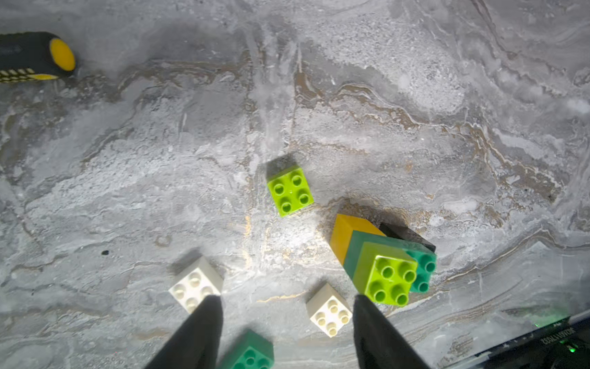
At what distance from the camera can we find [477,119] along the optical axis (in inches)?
8.82

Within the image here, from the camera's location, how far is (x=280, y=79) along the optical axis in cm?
19.3

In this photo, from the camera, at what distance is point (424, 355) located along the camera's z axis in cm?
27.4

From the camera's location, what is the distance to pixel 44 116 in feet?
0.569

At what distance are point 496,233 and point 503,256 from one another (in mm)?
30

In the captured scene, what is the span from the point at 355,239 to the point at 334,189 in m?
0.053

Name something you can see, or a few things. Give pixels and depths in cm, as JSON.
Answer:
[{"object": "screwdriver", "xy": [16, 57], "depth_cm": 14.2}, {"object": "lime square", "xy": [290, 191], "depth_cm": 19.3}, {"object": "dark green long brick", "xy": [245, 365], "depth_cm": 22.1}]

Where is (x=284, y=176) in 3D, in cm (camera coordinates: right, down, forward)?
(-0.9, -0.7, 19.0)

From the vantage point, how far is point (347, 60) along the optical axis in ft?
0.646

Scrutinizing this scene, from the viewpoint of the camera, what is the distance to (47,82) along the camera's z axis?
0.169 m

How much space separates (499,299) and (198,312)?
0.338 meters

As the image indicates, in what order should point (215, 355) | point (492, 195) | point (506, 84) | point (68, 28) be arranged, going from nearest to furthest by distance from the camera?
point (215, 355)
point (68, 28)
point (506, 84)
point (492, 195)

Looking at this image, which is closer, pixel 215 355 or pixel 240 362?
pixel 215 355

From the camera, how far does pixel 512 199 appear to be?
0.812 ft

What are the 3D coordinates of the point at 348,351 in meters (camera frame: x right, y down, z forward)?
(0.059, 0.172, 0.259)

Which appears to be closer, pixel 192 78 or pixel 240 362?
pixel 192 78

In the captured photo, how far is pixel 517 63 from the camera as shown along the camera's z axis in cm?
21.8

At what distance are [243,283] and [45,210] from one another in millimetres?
176
